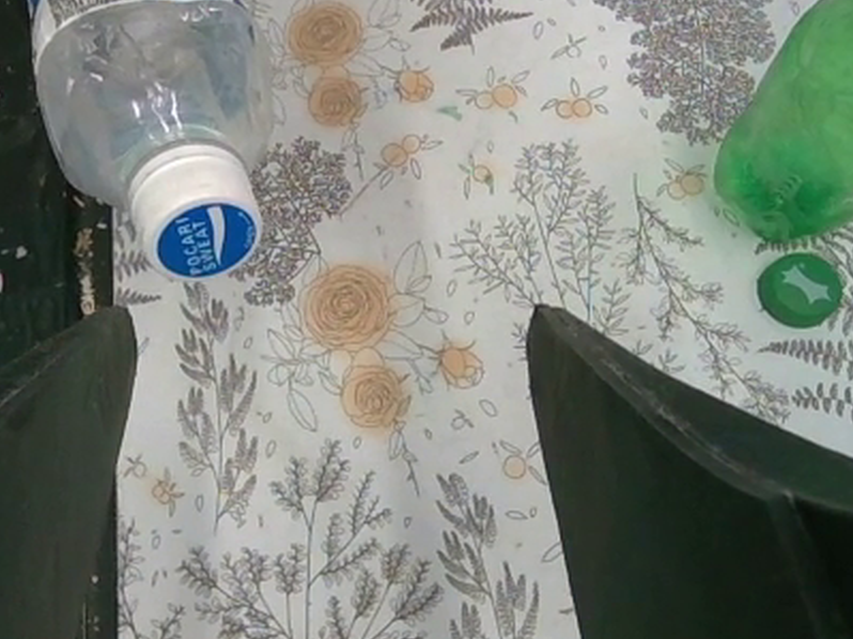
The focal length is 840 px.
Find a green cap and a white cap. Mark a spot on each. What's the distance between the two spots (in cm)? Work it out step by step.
Green cap: at (800, 285), depth ~ 34.1 cm
White cap: at (193, 204), depth ~ 19.5 cm
Gap across the image ~ 22.4 cm
Depth gap = 34.1 - 19.5 = 14.6 cm
Distance = sqrt(gap across the image**2 + depth gap**2) = sqrt(22.4**2 + 14.6**2) = 26.7 cm
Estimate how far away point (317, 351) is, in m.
0.37
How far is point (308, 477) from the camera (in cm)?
35.0
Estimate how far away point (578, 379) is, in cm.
11.7
